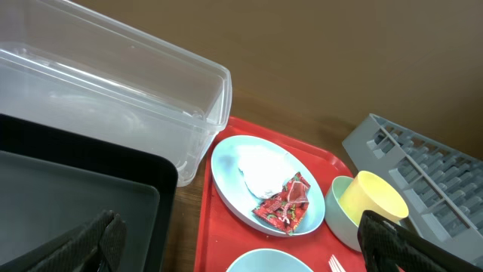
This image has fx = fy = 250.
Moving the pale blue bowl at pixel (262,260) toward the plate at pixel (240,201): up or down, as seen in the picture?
up
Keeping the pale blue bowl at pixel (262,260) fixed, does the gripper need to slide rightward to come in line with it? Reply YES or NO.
YES
